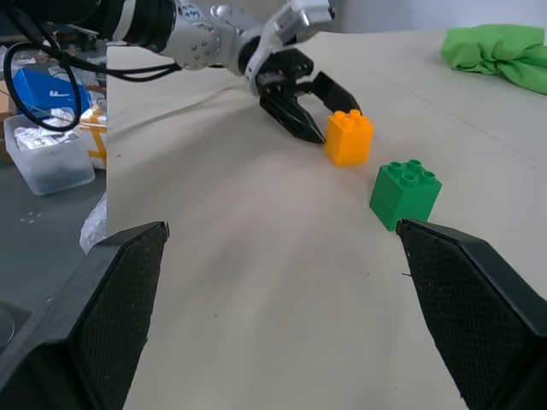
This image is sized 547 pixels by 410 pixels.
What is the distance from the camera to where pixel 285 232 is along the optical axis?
244 millimetres

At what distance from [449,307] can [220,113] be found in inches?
14.12

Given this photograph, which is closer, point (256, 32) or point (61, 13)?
point (61, 13)

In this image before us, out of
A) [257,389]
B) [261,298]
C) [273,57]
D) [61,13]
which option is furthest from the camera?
[273,57]

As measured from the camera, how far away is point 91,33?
0.298m

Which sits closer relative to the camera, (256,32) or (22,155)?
(256,32)

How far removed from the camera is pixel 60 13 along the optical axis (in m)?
0.264

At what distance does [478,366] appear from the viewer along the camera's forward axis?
0.067 meters

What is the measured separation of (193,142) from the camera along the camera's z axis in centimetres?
34.3

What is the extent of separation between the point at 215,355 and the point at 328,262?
0.092 meters

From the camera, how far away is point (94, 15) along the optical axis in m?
0.282

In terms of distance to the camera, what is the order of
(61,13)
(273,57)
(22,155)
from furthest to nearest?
1. (22,155)
2. (273,57)
3. (61,13)

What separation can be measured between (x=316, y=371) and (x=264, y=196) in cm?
14.5

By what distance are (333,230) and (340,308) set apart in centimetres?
6.7

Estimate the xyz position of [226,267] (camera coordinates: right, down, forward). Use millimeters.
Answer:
(-28, 42, 217)

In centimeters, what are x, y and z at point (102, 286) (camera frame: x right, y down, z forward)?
(-3.1, 1.6, 6.3)

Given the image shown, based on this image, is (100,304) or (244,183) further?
(244,183)

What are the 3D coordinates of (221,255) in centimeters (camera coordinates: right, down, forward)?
(-3.1, 3.5, 22.5)

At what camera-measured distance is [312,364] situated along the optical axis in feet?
0.555

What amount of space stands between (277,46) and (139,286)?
0.314 metres

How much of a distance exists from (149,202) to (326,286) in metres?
0.155

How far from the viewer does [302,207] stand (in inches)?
10.52

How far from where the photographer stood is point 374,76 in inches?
20.76
